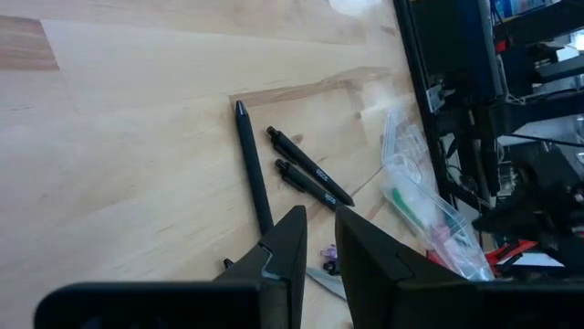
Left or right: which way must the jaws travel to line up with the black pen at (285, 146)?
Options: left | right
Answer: left
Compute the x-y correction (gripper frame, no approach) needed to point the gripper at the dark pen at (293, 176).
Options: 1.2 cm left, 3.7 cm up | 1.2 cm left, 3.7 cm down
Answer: 1.2 cm left, 3.7 cm down
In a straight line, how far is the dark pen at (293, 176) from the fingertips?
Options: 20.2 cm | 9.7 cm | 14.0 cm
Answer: 14.0 cm
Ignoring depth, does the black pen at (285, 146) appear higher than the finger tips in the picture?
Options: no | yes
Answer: yes
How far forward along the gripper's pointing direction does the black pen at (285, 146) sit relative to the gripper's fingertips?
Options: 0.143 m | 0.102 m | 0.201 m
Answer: 0.143 m
